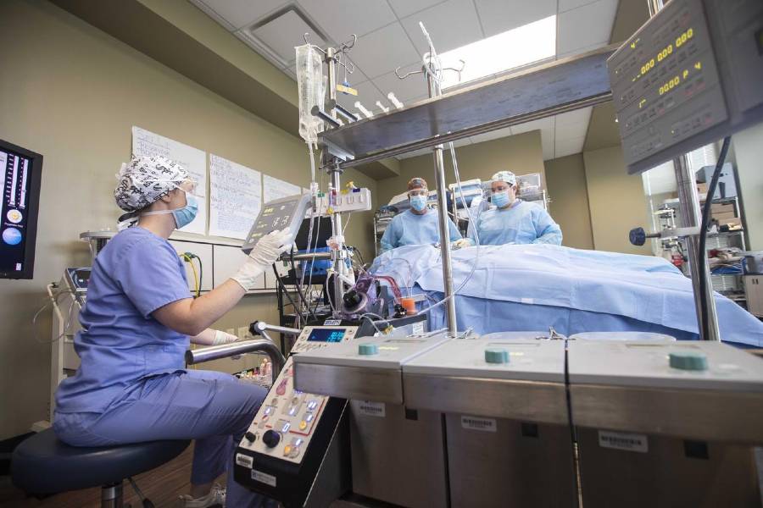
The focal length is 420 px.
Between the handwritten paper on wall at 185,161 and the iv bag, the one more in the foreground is the iv bag.
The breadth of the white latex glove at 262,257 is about 0.08 meters.
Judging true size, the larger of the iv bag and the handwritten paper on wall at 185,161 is the handwritten paper on wall.
